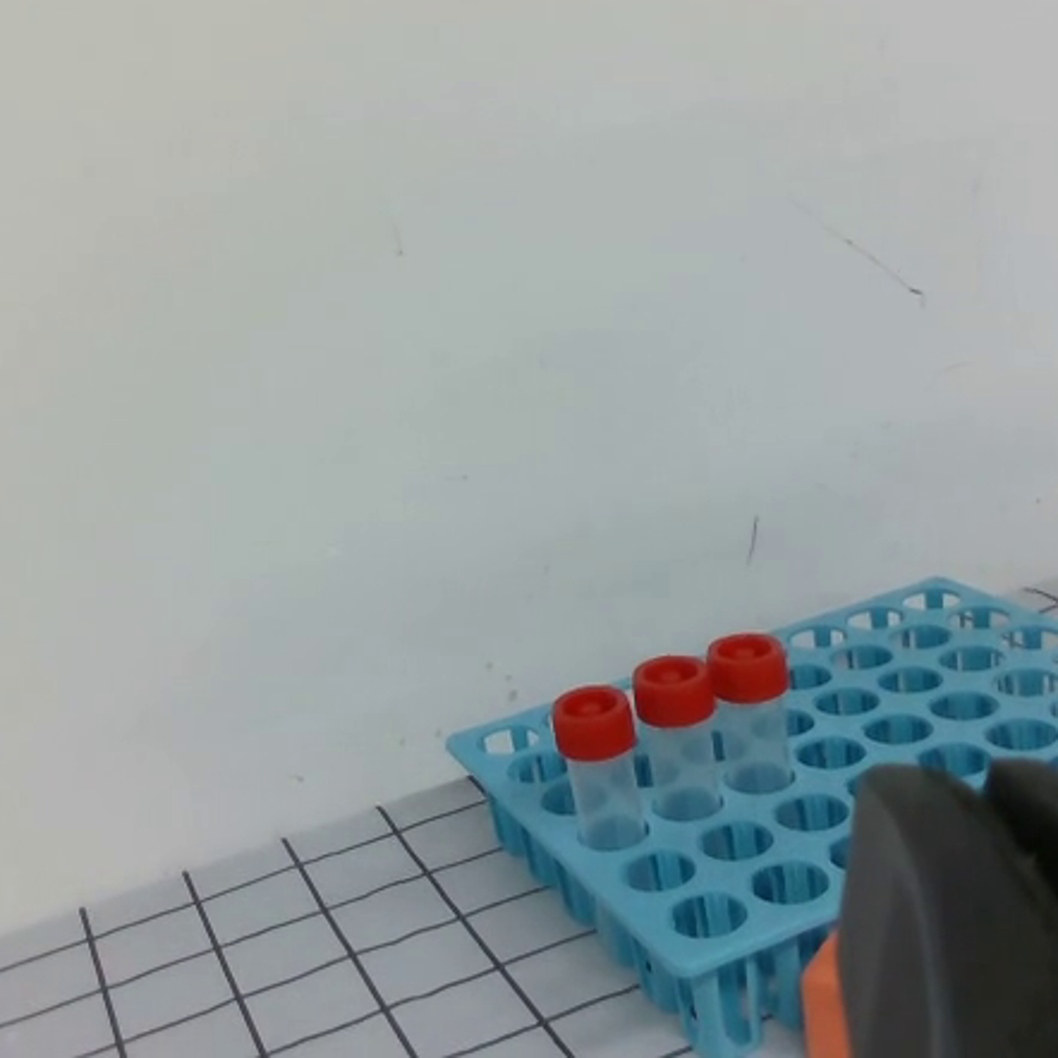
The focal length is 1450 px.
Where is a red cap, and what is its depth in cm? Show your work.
Pixel: (590, 716)
Opposite edges: (553, 731), (631, 716)
Apparent size = sqrt((631 - 553)^2 + (731 - 716)^2) = 79 px
Actual size ≈ 2.7 cm
Depth = focal length * actual size / apparent size = 1450 * 2.7 / 79 = 49.6 cm
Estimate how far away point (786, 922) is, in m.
0.453
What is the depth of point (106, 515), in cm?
59.4
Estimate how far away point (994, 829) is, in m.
0.098
